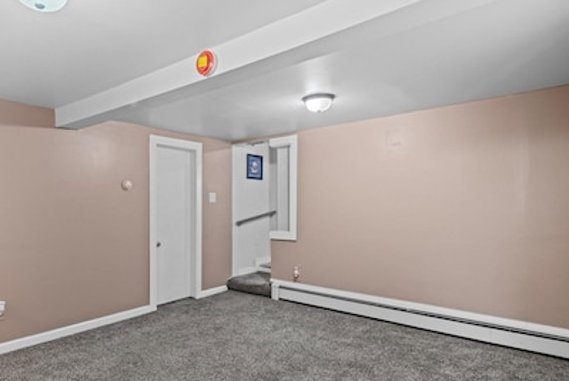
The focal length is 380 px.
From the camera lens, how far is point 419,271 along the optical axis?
423 centimetres

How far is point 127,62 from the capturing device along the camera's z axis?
244 centimetres

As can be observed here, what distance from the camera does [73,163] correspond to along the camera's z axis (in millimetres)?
3632

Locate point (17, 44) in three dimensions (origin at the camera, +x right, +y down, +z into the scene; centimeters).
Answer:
(-160, -87, 208)

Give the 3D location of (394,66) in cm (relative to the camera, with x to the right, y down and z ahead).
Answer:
(73, -86, 283)

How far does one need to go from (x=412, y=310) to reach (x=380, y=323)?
37 cm

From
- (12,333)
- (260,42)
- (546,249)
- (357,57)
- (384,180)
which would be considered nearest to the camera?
(260,42)

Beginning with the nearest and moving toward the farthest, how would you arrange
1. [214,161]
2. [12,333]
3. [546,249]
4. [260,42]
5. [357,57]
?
[260,42] < [357,57] < [12,333] < [546,249] < [214,161]

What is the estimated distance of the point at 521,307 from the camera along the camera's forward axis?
3703 millimetres

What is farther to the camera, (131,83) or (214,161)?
(214,161)

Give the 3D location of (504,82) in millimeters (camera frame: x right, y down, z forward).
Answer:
(1699, -856, 3380)

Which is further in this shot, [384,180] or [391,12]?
[384,180]

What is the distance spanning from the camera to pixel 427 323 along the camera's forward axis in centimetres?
412

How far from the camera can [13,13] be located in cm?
173

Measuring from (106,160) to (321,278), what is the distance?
2.94 meters

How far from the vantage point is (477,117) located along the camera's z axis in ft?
13.0

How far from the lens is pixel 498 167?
3.87 meters

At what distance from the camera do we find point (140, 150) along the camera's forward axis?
430 cm

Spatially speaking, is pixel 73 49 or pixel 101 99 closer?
pixel 73 49

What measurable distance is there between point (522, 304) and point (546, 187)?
104cm

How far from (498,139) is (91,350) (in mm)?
4174

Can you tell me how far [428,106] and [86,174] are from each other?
11.7 ft

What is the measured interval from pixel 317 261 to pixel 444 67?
108 inches
